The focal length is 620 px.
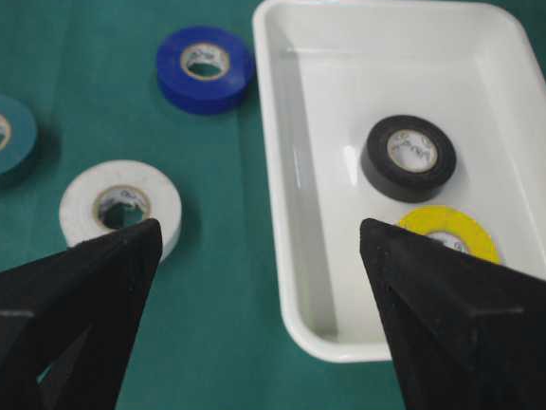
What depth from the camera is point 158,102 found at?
45.8 centimetres

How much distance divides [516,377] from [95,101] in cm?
41.8

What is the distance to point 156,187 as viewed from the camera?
40.1 centimetres

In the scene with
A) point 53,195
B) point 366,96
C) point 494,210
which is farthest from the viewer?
point 366,96

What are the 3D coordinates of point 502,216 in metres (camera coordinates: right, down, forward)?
(0.167, 0.009, 0.446)

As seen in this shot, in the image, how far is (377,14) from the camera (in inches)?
19.36

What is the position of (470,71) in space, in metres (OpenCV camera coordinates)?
(0.167, -0.113, 0.522)

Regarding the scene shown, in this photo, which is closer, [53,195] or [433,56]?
[53,195]

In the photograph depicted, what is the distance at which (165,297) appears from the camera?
0.381 metres

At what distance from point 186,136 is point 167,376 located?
175 millimetres

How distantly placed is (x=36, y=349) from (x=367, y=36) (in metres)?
0.456

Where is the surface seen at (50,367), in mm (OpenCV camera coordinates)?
(-44, 32, 121)

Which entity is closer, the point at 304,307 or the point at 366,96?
the point at 304,307

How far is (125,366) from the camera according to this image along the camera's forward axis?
13.0 cm

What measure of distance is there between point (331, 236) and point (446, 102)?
0.546 feet

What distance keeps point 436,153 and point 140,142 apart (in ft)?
0.694

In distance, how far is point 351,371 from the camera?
375 mm

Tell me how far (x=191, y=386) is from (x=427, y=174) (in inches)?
8.43

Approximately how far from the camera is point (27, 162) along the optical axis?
40.2 cm

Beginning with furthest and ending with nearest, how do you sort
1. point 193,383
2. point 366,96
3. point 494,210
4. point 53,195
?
point 366,96
point 494,210
point 53,195
point 193,383

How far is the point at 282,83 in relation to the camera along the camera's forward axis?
1.579ft

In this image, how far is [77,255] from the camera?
0.393 ft

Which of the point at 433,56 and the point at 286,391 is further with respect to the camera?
the point at 433,56
